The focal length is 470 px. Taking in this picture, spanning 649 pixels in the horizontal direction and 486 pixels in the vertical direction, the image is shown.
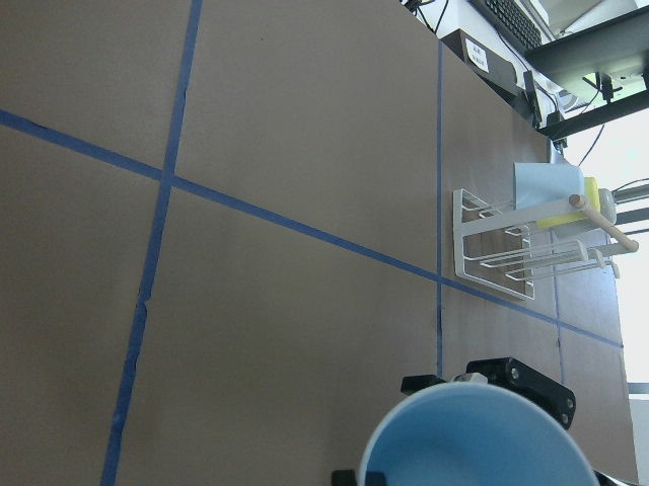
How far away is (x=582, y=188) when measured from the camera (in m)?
0.609

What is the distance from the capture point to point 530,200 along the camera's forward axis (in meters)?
0.626

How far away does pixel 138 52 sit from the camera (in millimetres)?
386

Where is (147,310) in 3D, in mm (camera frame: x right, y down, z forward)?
(-133, 49, 354)

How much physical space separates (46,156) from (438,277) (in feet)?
1.567

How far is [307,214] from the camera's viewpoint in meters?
0.488

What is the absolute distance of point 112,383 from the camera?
328mm

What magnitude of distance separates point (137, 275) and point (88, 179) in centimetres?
7.8

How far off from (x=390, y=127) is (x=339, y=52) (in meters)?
0.116

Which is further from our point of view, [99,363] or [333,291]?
[333,291]

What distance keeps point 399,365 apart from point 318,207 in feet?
0.681

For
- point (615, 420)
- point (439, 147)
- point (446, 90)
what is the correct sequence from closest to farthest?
point (439, 147) < point (446, 90) < point (615, 420)

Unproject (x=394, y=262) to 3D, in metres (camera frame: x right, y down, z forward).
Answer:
(0.086, 0.021, 0.577)

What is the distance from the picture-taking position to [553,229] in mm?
736

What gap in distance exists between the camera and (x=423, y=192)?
647mm

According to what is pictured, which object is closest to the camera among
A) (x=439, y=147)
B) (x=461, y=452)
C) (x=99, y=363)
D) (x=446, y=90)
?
(x=461, y=452)

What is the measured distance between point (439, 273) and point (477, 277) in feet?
0.297

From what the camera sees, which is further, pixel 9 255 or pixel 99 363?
pixel 99 363

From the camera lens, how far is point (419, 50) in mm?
709

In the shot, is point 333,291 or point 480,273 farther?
point 480,273

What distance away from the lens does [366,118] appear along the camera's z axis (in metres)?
0.586

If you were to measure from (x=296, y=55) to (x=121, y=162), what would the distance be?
0.816ft

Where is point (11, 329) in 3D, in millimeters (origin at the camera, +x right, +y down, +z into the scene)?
(-195, 52, 293)
